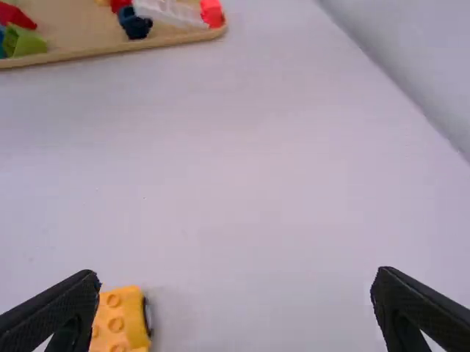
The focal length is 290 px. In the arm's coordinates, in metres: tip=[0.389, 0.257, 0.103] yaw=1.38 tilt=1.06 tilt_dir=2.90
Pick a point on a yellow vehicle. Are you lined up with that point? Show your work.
Yellow vehicle: pixel (123, 319)
Going straight down, the gripper lands at: (223, 335)
Error right in the picture ~ -0.066 m
Error up in the picture ~ 0.007 m
Picture right, in the arm's axes = (cos(yaw), sin(yaw)) = (cos(1.38), sin(1.38)) = (0.190, 0.982)
Picture up, in the arm's axes = (-sin(yaw), cos(yaw)) = (-0.982, 0.190)
Move = error right * picture right + error up * picture up = -0.066 * (0.190, 0.982) + 0.007 * (-0.982, 0.190) = (-0.019, -0.063) m
Goal = tip + move = (0.389, 0.257) + (-0.019, -0.063) = (0.370, 0.194) m
Distance to move = sqrt((-0.019)**2 + (-0.063)**2) = 0.066 m
Lined up (within 0.02 m)? 0.066 >= 0.02, so no
